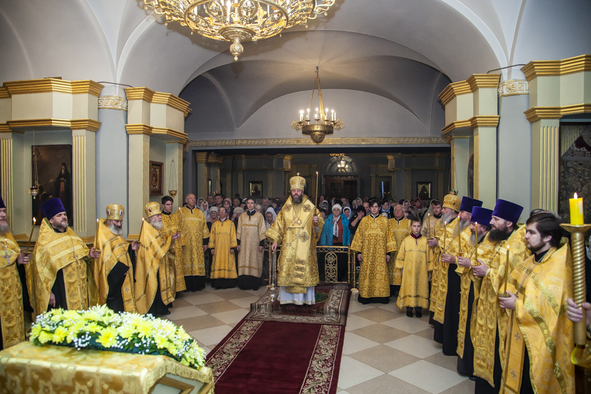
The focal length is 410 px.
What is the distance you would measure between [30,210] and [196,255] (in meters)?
2.80

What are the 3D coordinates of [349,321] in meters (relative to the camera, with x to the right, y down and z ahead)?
(0.75, 1.74, 5.67)

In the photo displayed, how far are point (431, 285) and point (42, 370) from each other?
449 cm

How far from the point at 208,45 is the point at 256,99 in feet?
14.7

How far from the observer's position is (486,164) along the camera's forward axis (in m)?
5.92

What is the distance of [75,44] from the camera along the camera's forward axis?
659 centimetres

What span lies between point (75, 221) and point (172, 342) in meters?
5.08

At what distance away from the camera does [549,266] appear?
2570mm

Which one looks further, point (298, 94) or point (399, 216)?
point (298, 94)

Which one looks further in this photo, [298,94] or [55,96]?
[298,94]

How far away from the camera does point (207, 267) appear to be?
26.2 feet

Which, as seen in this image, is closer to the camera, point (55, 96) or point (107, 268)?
point (107, 268)

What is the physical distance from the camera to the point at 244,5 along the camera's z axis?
14.2ft

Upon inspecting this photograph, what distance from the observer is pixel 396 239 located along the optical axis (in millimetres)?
6945

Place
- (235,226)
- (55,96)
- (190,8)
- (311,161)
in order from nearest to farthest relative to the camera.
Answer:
(190,8) → (55,96) → (235,226) → (311,161)

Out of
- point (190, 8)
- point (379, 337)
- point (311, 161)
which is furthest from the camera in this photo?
point (311, 161)

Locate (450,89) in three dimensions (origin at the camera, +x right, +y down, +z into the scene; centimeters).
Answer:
(250, -174, 657)

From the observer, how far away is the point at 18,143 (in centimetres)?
659

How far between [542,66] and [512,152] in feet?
3.82

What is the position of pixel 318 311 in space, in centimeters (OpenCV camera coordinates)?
(33, 165, 586)

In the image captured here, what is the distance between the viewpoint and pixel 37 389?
1853 mm

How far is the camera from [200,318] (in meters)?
5.70

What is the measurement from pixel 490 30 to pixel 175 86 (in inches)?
224
